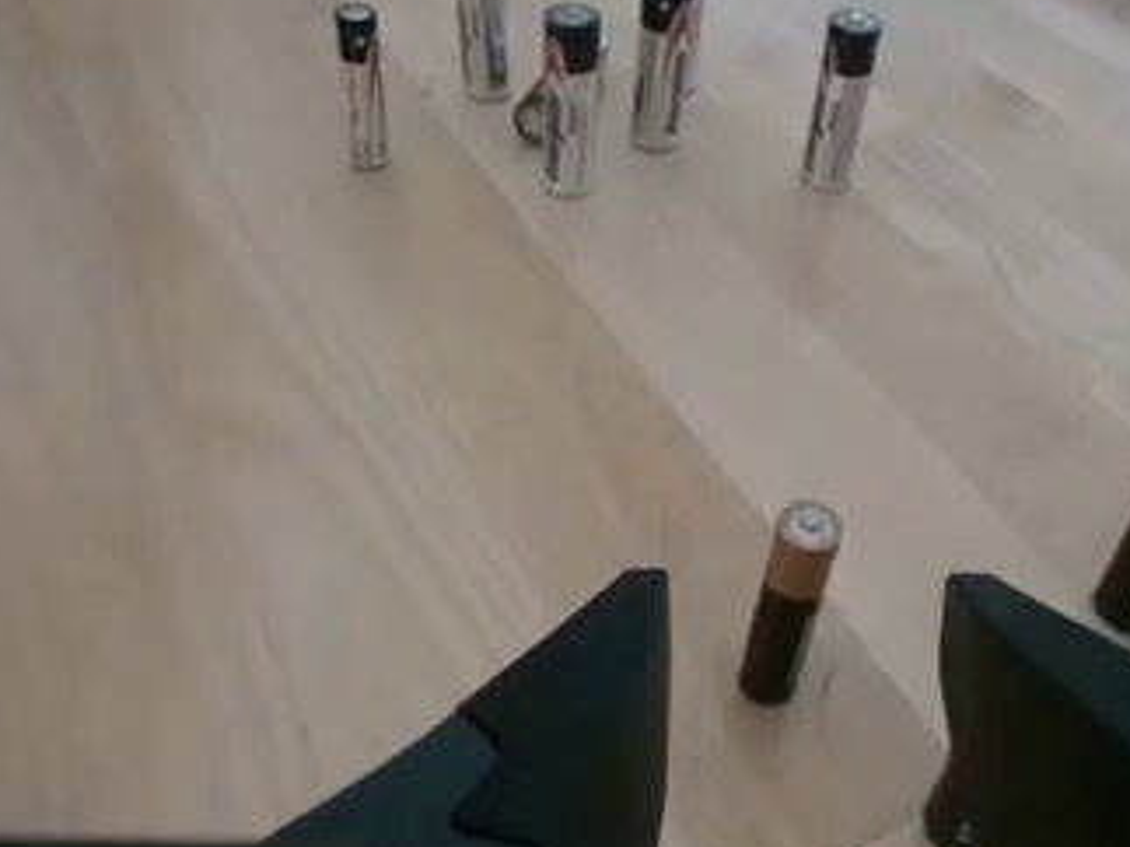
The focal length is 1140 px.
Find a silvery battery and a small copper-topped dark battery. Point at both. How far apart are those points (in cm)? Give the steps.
Silvery battery: at (851, 33), depth ≈ 28.6 cm
Small copper-topped dark battery: at (806, 544), depth ≈ 16.6 cm
Offset across the image ≈ 11.7 cm
Depth offset = 28.6 - 16.6 = 12.0 cm
Total distance = √(offset across the image² + depth offset²) = √(11.7² + 12.0²) = 16.8 cm
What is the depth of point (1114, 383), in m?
0.27
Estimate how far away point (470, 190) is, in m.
0.30
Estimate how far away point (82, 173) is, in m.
0.28
